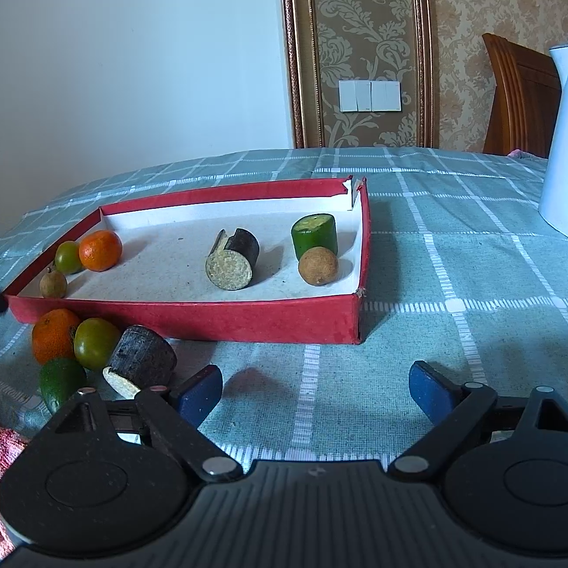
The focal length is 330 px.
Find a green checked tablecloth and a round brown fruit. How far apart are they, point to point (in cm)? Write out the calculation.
Green checked tablecloth: at (494, 284), depth ≈ 21.7 cm
Round brown fruit: at (318, 265), depth ≈ 21.3 cm
Gap in the image plane ≈ 13.1 cm
Depth gap = 21.7 − 21.3 = 0.4 cm
Total distance = √(gap in the image plane² + depth gap²) = √(13.1² + 0.4²) = 13.1 cm
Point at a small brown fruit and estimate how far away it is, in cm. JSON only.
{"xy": [53, 283], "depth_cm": 22.2}
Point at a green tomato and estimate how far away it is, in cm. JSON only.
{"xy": [94, 343], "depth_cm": 15.6}
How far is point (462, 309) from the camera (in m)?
0.20
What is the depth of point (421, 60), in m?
0.71
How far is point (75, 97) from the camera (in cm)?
64.1
